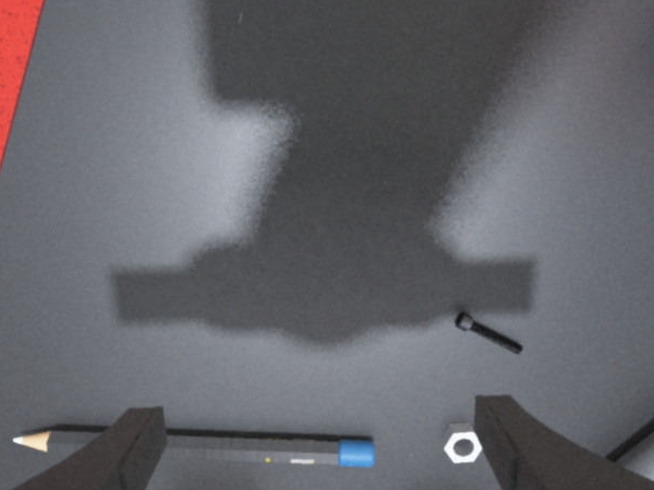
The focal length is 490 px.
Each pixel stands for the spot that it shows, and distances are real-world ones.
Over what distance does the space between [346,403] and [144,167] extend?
11.6cm

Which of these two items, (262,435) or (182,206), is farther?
(262,435)

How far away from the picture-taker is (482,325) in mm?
181

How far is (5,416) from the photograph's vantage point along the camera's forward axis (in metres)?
0.196

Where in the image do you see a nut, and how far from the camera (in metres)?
[464, 450], 0.195 metres

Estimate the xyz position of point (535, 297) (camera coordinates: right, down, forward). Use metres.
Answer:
(0.077, 0.020, 0.182)

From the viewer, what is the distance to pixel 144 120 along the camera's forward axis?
0.548 feet

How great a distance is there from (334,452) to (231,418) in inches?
1.67

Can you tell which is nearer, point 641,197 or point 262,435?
point 641,197

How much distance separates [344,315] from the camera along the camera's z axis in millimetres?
184

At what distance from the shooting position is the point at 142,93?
16.5cm

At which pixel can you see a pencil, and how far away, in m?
(226, 448), 0.190 m

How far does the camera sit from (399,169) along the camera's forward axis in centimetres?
17.0

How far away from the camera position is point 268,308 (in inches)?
7.23

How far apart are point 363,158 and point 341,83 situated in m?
0.026

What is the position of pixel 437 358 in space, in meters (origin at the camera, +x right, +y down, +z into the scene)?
(0.042, 0.044, 0.188)

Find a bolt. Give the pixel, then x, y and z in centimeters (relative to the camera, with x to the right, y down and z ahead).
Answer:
[486,332], at (5.9, 3.2, 18.0)

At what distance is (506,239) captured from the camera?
176 mm

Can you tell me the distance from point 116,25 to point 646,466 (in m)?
0.243
